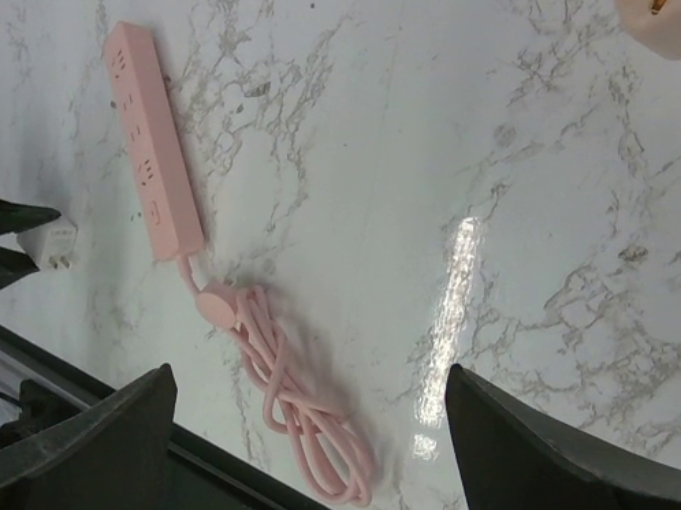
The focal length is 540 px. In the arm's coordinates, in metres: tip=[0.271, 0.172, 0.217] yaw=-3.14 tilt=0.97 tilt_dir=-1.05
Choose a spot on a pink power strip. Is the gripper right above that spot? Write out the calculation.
Pink power strip: pixel (131, 55)
Where the gripper would land: (512, 320)
Offset right in the picture ≈ -0.298 m
Offset up in the picture ≈ 0.208 m
Picture right, in the arm's axes = (cos(yaw), sin(yaw)) = (cos(-3.14), sin(-3.14)) = (-1.000, -0.002)
Picture up, in the arm's axes = (-sin(yaw), cos(yaw)) = (0.002, -1.000)
Move = offset right * picture right + offset up * picture up = -0.298 * (-1.000, -0.002) + 0.208 * (0.002, -1.000) = (0.298, -0.207) m
New position = tip + move = (0.271, 0.172) + (0.298, -0.207) = (0.569, -0.035) m
Length of the move = sqrt(0.298^2 + (-0.207)^2) = 0.363 m
Lined up (within 0.02 m)? 0.363 >= 0.02, so no
